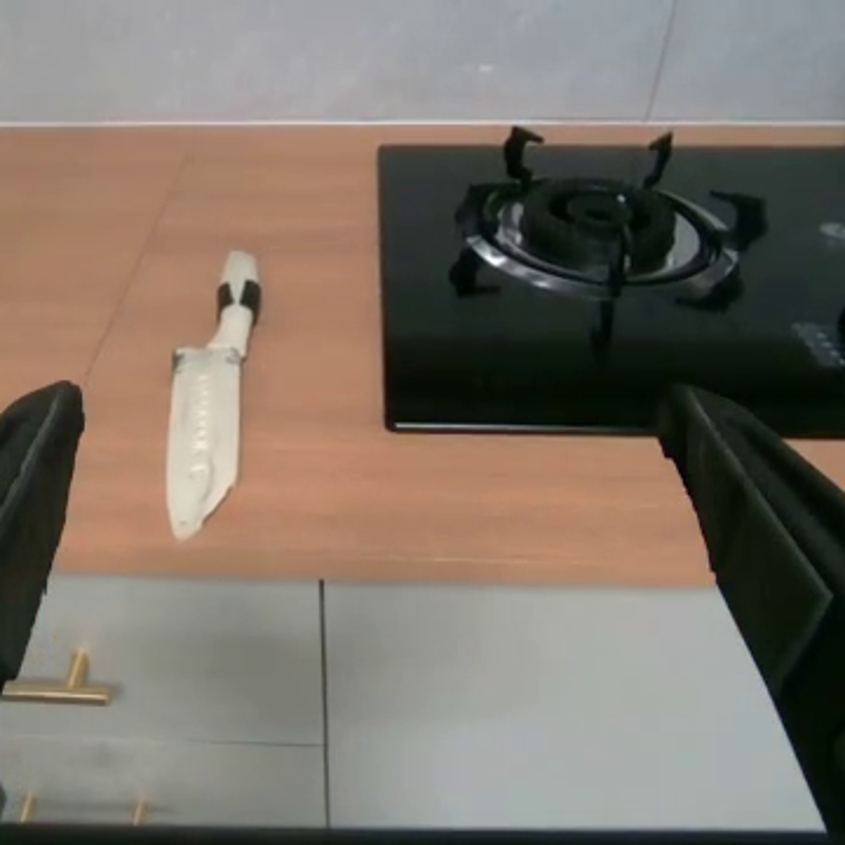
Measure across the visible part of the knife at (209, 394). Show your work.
True span ≈ 4.2 cm
Opposite edges: (173, 390), (240, 399)
Span in the image = sqrt((240 - 173)^2 + (399 - 390)^2) = 68 px
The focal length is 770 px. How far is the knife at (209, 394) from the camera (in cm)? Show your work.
Distance = focal length * true span / span in the image = 770 * 4.2 / 68 = 47.6 cm
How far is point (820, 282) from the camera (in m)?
0.555
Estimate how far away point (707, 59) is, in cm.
75.6
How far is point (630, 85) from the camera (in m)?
0.777
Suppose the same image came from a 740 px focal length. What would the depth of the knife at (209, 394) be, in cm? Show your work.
Distance = focal length * true span / span in the image = 740 * 4.2 / 68 = 45.7 cm
